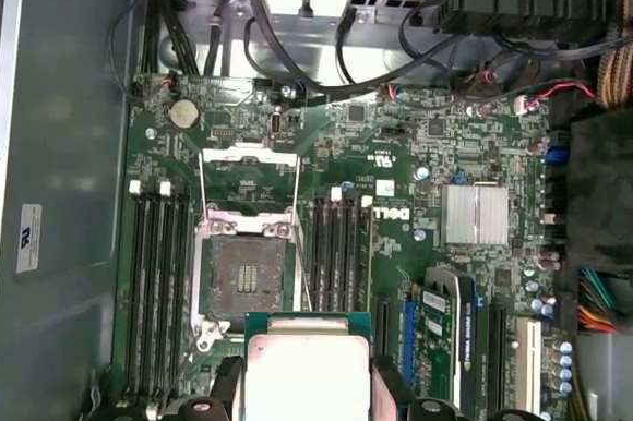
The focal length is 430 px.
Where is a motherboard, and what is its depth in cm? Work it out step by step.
Location: (275, 197)
Endpoints: (120, 241), (556, 256)
Size in pixels = sqrt((556 - 120)^2 + (256 - 241)^2) = 436 px
Real size ≈ 30.4 cm
Distance from the camera = focal length * real size / size in pixels = 430 * 30.4 / 436 = 30.0 cm
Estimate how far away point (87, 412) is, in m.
0.270
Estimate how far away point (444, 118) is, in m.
0.314
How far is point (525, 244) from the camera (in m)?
0.309
